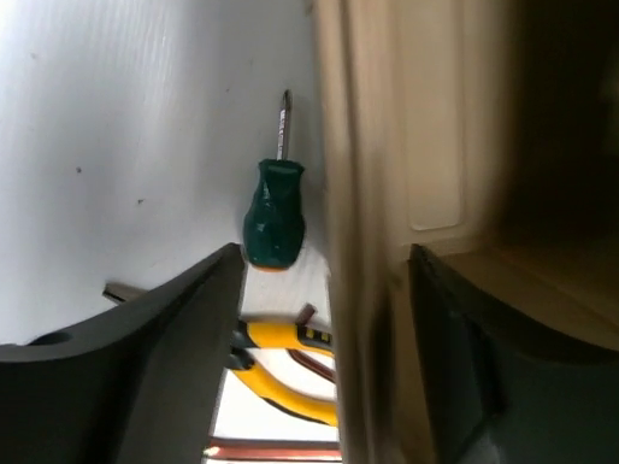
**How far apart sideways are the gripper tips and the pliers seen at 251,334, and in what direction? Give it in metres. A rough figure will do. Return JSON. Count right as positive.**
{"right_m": -0.05}

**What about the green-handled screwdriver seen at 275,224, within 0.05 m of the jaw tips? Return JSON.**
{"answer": false}

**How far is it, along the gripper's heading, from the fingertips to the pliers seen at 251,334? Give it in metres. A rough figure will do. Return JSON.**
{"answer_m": 0.03}

